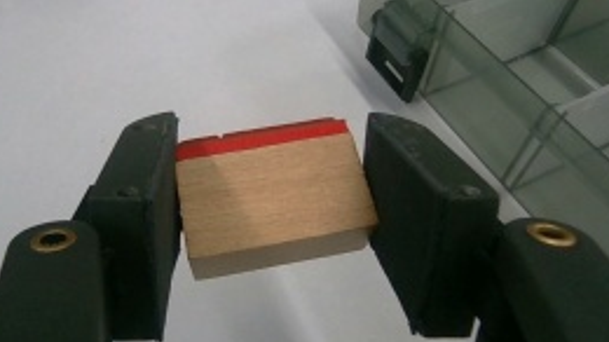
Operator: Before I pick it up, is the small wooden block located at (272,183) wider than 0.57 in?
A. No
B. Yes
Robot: B. Yes
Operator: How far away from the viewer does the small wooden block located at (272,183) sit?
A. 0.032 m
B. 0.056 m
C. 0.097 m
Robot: C. 0.097 m
